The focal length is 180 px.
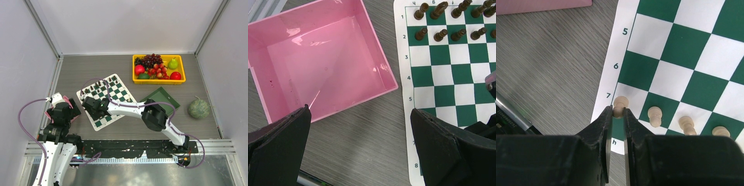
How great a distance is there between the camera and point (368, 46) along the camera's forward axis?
0.968 feet

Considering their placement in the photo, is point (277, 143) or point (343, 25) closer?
point (277, 143)

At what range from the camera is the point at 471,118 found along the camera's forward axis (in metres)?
0.315

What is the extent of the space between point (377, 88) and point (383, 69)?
48 mm

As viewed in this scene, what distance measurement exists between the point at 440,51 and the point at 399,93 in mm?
106

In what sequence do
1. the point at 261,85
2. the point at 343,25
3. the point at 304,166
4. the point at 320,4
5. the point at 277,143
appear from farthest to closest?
1. the point at 343,25
2. the point at 304,166
3. the point at 320,4
4. the point at 261,85
5. the point at 277,143

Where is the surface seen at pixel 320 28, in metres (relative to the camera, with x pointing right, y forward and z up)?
(-0.088, 0.298, 0.109)

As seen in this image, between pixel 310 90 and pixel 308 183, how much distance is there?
149 mm

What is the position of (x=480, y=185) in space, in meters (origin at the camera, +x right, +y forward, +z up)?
(0.043, 0.071, -0.036)

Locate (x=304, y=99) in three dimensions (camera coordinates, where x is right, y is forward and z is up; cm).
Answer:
(-10.9, 28.6, -1.0)

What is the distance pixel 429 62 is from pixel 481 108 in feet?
0.402

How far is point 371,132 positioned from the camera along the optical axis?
296mm

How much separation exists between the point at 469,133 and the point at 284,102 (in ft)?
0.851

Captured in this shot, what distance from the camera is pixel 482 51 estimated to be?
1.078ft

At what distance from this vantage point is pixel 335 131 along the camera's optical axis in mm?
290

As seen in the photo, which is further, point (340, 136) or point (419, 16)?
point (419, 16)

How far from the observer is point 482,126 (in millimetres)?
164

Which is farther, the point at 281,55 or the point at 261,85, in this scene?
the point at 281,55

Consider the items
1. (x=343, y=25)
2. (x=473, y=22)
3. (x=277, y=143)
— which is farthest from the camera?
(x=473, y=22)

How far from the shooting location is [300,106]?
0.284 meters

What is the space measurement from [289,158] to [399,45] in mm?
262

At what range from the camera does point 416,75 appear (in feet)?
1.021

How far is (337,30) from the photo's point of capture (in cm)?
30.1
